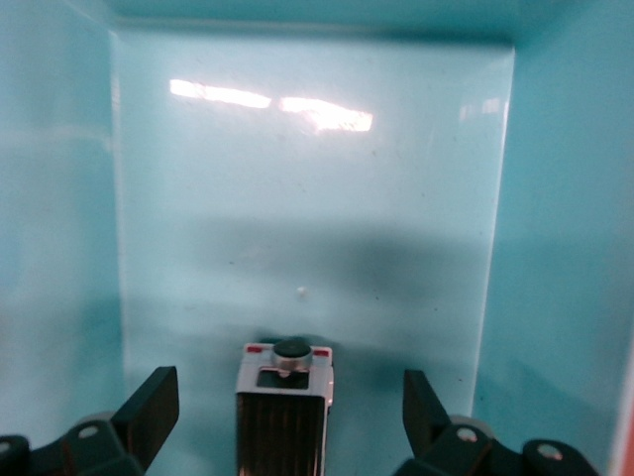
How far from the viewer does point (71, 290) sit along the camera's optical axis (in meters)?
0.193

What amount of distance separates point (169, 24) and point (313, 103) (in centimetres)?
8.6

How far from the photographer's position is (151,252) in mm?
223

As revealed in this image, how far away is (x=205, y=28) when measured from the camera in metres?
0.201

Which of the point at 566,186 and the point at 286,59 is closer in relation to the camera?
the point at 566,186

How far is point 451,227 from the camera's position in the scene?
21.7 cm

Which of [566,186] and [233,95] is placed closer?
[566,186]

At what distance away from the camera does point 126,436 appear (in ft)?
0.370

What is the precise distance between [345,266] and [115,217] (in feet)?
0.443

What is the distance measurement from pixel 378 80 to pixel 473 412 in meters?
0.204

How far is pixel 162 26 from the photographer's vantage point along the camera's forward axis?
201mm

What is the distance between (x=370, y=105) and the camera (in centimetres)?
20.7

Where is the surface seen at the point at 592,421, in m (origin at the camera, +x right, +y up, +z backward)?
(0.107, -0.071, -0.148)

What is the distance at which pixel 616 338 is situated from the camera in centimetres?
13.8

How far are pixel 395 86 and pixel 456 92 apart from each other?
1.29 inches

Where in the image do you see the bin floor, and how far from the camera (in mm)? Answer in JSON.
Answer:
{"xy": [297, 179], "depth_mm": 214}

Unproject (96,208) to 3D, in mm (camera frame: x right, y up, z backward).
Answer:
(-120, 17, -205)

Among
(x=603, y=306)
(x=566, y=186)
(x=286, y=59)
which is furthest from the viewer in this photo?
(x=286, y=59)

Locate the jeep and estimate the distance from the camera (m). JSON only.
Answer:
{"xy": [285, 409], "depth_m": 0.183}
